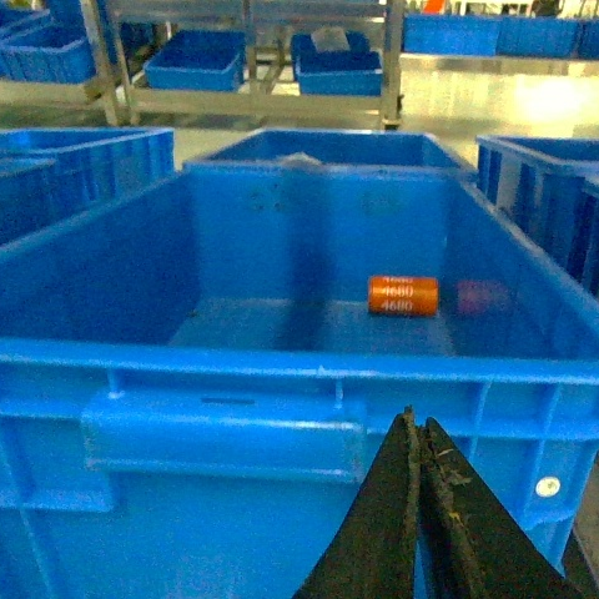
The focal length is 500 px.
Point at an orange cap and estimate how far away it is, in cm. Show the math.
Pixel: (403, 296)
Opposite edges: (368, 294), (438, 297)
Apparent span = √((438 − 368)² + (297 − 294)²) = 70 px
Real span ≈ 7.9 cm
Distance = focal length × real span / apparent span = 500 × 7.9 / 70 = 56.4 cm
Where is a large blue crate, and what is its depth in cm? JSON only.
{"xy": [534, 175], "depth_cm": 66.8}
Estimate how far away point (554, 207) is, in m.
0.62
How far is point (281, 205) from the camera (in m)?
0.57
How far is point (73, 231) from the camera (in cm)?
33.2
